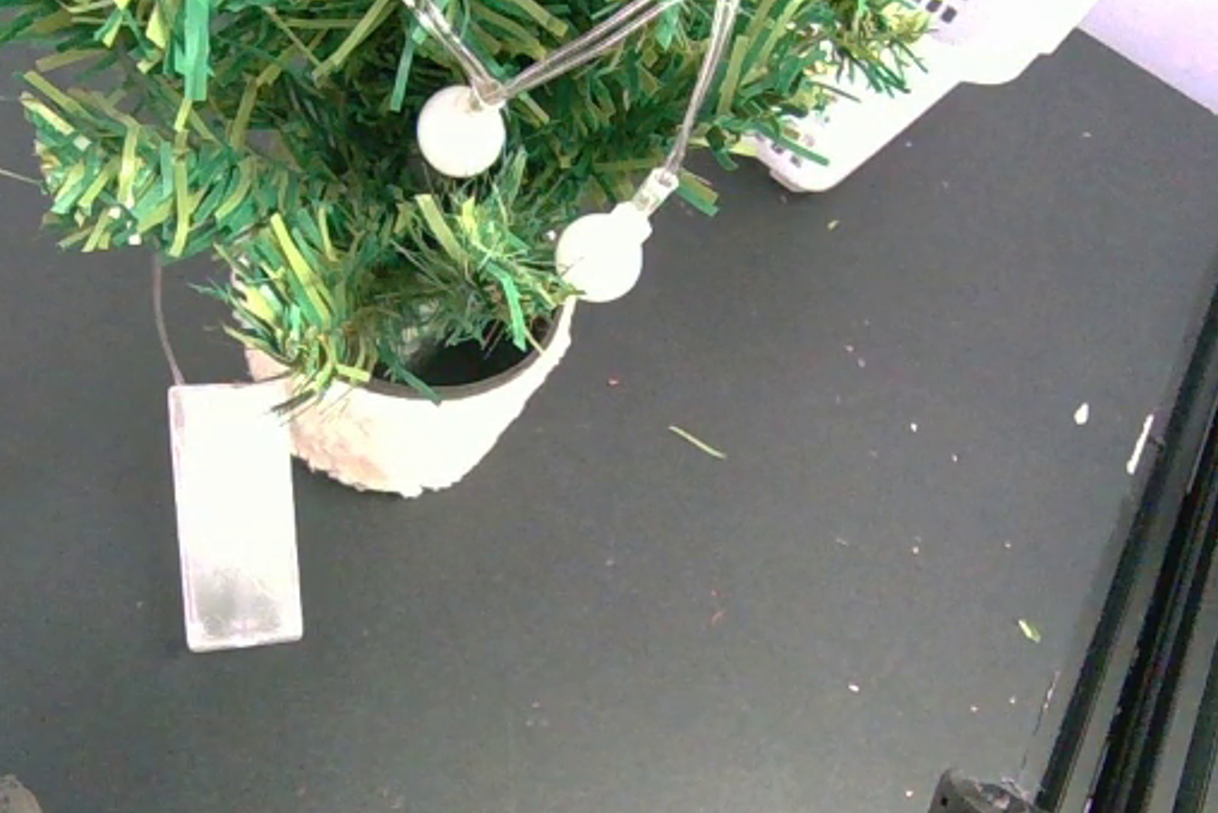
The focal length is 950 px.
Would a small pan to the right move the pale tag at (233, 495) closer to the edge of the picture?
yes
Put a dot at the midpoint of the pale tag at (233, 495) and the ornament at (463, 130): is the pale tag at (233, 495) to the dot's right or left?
left
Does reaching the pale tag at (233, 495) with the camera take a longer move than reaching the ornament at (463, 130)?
yes
